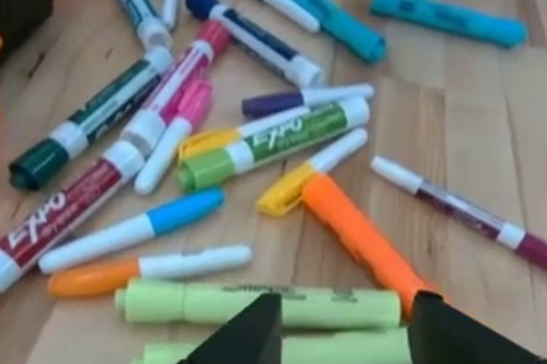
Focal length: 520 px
<question>Give the straight-line distance between the pale green marker near column 210, row 167 and the tool tip. Report lengths in inches.</question>
<answer>Around 6.7 inches.</answer>
<question>Does aligning the hand with the orange marker near column 93, row 279 involve moving right?</question>
<answer>No.</answer>
<question>How far in the gripper's pointing direction does the orange marker near column 93, row 279 lie beyond the fingertips in inches?</question>
<answer>Around 4.1 inches.</answer>
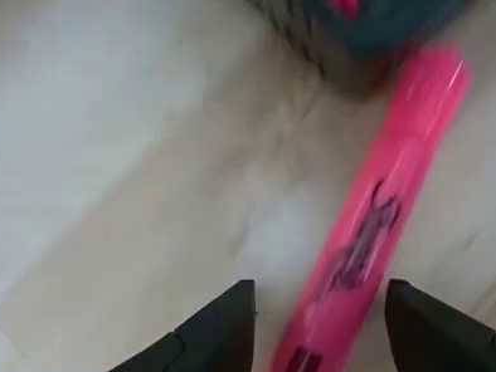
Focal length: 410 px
<question>Give the straight-line distance between the pink plastic Sharpie highlighter near column 335, row 302 and the tool tip. Report lengths in inches.</question>
<answer>Around 0.3 inches.</answer>
